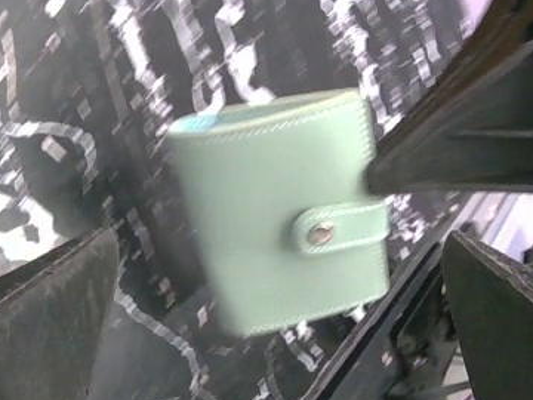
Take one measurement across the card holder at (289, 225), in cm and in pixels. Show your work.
True size ≈ 6.9 cm
Opposite edges: (194, 231), (367, 191)
Size in pixels = √((367 − 194)² + (231 − 191)²) = 178 px
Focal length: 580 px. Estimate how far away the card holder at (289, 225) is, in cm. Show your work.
Distance from the camera = focal length × true size ÷ size in pixels = 580 × 6.9 ÷ 178 = 22.5 cm
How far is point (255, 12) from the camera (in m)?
0.365
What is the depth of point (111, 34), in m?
0.278
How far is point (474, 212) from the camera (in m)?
0.604
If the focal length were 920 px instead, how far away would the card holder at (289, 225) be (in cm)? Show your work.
Distance from the camera = focal length × true size ÷ size in pixels = 920 × 6.9 ÷ 178 = 35.7 cm
